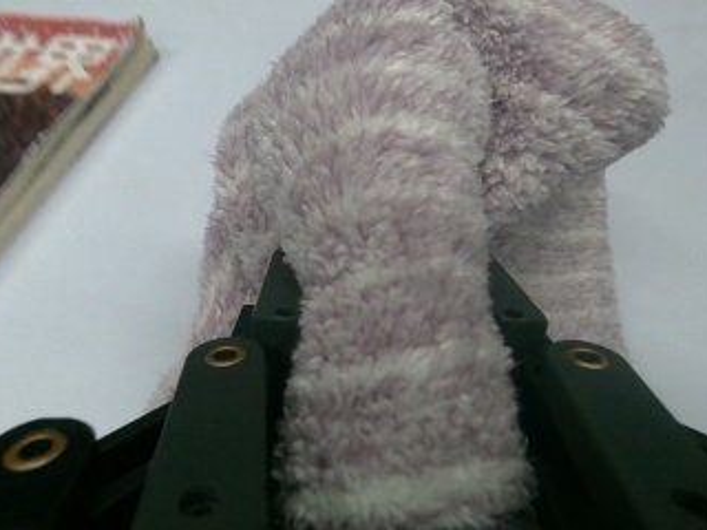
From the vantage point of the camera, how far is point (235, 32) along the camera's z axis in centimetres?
24.5

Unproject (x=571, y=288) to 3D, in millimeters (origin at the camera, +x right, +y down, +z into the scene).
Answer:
(48, 5, 107)

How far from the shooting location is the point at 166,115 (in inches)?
8.28

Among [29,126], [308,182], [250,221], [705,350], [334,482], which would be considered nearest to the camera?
[334,482]

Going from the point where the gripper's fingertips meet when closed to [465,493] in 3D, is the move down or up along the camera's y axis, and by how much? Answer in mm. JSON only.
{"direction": "down", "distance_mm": 20}

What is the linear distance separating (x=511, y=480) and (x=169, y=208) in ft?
0.518

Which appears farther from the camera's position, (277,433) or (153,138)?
(153,138)

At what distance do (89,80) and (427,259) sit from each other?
0.198m

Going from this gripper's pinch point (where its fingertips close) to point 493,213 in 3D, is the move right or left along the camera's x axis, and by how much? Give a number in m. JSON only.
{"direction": "right", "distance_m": 0.024}

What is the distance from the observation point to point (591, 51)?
0.094 metres

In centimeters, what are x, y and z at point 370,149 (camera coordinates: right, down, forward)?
(0.3, -1.9, 7.9)

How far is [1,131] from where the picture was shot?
0.622 ft

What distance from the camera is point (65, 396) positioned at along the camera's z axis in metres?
0.143

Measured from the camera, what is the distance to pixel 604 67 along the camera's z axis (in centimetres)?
9.4

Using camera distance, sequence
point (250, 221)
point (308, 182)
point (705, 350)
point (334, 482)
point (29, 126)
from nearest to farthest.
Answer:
point (334, 482) → point (308, 182) → point (250, 221) → point (705, 350) → point (29, 126)

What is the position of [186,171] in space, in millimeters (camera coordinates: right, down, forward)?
(-68, -38, 193)

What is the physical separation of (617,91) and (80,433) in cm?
10.8

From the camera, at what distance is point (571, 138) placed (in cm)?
9.6

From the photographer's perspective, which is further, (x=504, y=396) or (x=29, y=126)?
(x=29, y=126)

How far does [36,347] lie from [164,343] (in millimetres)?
42

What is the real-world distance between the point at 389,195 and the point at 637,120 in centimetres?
5.8

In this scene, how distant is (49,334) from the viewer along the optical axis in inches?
6.04

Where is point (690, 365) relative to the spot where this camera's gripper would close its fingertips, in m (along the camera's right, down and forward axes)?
(0.099, 0.023, 0.039)

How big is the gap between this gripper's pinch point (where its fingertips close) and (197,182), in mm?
111

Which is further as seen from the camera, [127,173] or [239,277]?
[127,173]

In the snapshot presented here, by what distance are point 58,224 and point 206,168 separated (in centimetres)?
5.9

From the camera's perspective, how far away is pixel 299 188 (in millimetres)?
83
